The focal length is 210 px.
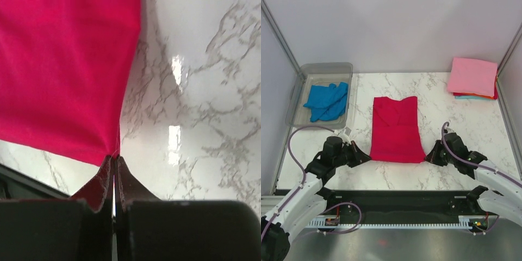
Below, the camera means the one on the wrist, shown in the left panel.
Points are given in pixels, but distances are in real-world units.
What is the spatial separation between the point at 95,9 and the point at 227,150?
0.164m

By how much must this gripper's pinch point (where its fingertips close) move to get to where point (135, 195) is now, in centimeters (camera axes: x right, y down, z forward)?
(1.3, 0.4, -6.8)

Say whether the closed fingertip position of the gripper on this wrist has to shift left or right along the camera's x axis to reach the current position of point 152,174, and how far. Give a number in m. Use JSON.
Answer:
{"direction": "right", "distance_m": 0.033}

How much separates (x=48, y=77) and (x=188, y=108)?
0.136 m

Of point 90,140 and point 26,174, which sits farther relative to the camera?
point 26,174

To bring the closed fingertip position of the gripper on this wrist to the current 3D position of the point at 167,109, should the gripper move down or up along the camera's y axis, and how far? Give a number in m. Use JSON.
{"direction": "up", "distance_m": 0.039}

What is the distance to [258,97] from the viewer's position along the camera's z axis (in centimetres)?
15.1

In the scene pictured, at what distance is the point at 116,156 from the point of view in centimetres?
14.4

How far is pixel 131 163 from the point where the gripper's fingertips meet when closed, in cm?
8.1

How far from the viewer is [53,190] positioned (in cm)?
32.4

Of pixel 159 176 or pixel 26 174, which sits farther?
pixel 26 174

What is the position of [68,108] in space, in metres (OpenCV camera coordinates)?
(-0.057, -0.020, 0.193)

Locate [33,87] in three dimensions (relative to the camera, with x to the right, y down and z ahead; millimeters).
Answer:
(-100, -44, 211)

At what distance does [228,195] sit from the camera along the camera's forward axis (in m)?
0.182

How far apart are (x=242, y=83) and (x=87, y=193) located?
0.132m

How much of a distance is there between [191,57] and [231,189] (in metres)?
0.112

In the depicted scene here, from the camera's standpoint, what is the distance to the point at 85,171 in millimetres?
272

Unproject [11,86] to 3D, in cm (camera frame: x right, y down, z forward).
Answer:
(-12.9, -4.8, 22.1)

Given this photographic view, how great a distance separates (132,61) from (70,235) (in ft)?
0.537

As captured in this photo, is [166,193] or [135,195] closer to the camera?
[135,195]

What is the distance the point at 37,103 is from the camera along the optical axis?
0.205m

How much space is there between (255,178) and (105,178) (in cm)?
12.7

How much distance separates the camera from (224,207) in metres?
0.035

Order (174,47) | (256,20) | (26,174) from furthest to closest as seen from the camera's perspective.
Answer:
(26,174) → (174,47) → (256,20)

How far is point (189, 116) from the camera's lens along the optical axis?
7.08 inches

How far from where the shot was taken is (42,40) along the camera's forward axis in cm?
21.4

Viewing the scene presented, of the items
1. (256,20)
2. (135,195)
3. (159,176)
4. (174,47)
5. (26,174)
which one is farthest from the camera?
(26,174)
